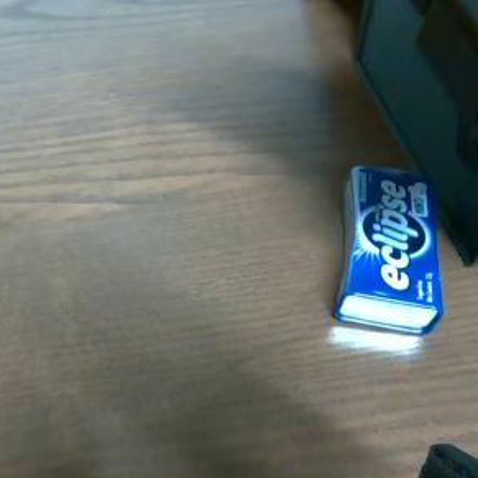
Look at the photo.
The real width of the blue snack bar seen at 390,298 is roughly 0.037 meters.
The blue snack bar seen at 390,298 is at a depth of 0.212 meters.
The bright glare seen at 357,339 appears at a camera distance of 0.229 meters.
